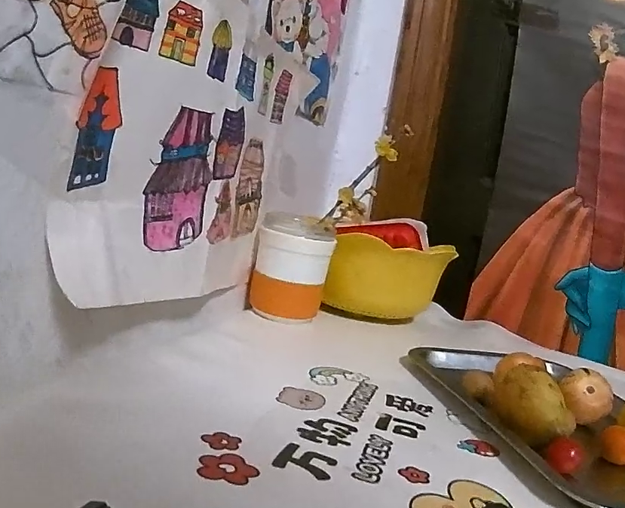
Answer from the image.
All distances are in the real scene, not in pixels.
Length of the straight line joining pixel (602, 298) and pixel (130, 19)? Tell me briefly. -> Just about 96.6cm.
How far is pixel (130, 19) from where the picture was taken? Tell me briefly. -> 33.2cm from the camera.
So how far away from us is pixel (522, 64) in this picture? Tell me briefly. -> I'd say 99.3cm.
How far does pixel (344, 322) lie from the point of view of this shot? Tell me briefly. -> 65.5cm or so.
From the camera, how far is pixel (568, 144)? Tell me briefly. -> I'd estimate 98.4cm.
